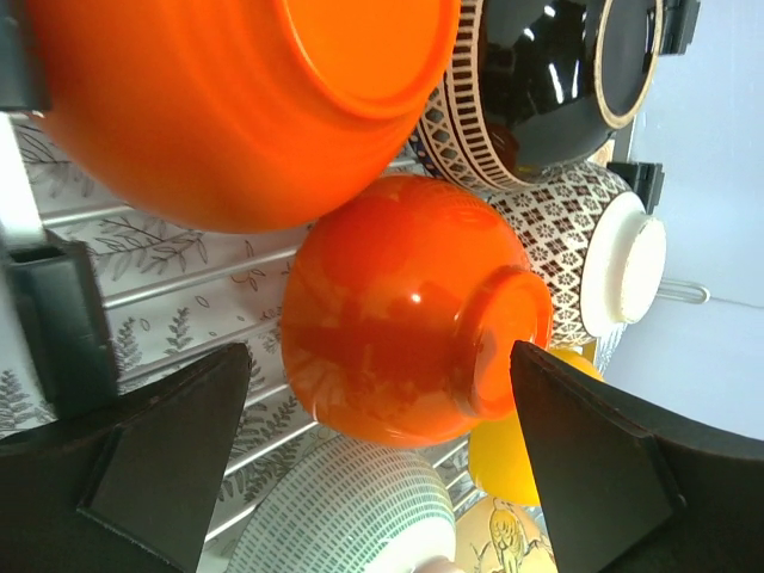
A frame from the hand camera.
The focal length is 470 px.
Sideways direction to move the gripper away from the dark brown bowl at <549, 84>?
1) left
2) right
1) left
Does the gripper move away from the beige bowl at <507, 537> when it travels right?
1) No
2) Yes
1) No
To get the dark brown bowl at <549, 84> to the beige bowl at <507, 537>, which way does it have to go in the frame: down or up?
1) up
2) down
2) down
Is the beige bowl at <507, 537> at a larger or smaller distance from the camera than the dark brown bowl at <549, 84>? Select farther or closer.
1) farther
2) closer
1) farther
